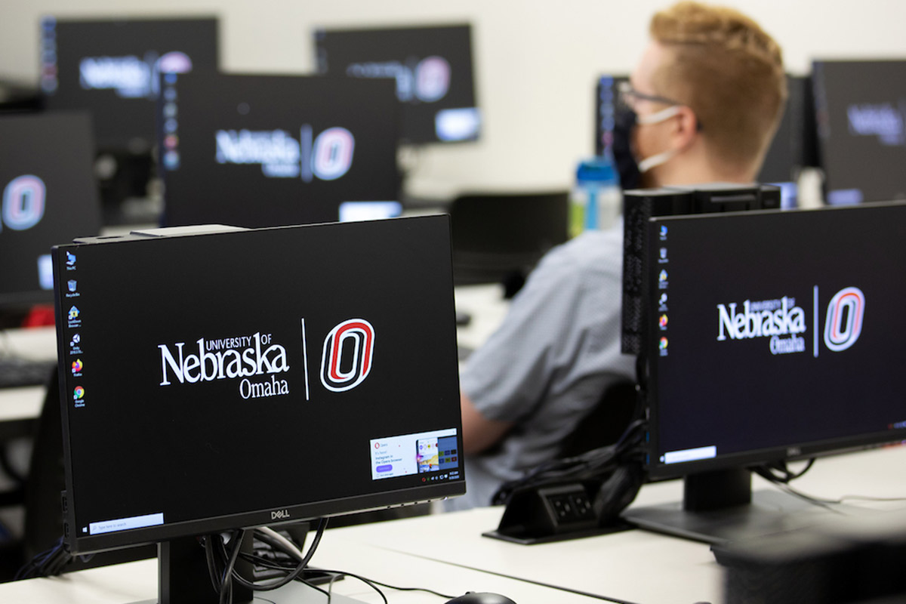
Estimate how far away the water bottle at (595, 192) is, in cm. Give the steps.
Edges: (594, 156), (594, 230)
Physical span ≈ 14.9 cm
Apparent span = 230 - 156 = 74 px
Focal length ≈ 2660 px
Distance from the camera = focal length * physical span / apparent span = 2660 * 14.9 / 74 = 535.6 cm
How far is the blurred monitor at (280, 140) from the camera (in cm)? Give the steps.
Edges: (159, 149), (397, 149)
Physical span ≈ 37.6 cm
Apparent span = 397 - 159 = 238 px
Distance from the camera = focal length * physical span / apparent span = 2660 * 37.6 / 238 = 420.2 cm
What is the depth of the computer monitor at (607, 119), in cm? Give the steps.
Edges: (613, 75), (596, 155)
Physical span ≈ 15.6 cm
Apparent span = sqrt((613 - 596)^2 + (155 - 75)^2) = 82 px
Distance from the camera = focal length * physical span / apparent span = 2660 * 15.6 / 82 = 506.0 cm
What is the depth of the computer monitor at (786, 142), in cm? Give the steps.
Edges: (809, 76), (786, 207)
Physical span ≈ 27.8 cm
Apparent span = sqrt((809 - 786)^2 + (207 - 76)^2) = 133 px
Distance from the camera = focal length * physical span / apparent span = 2660 * 27.8 / 133 = 556.0 cm
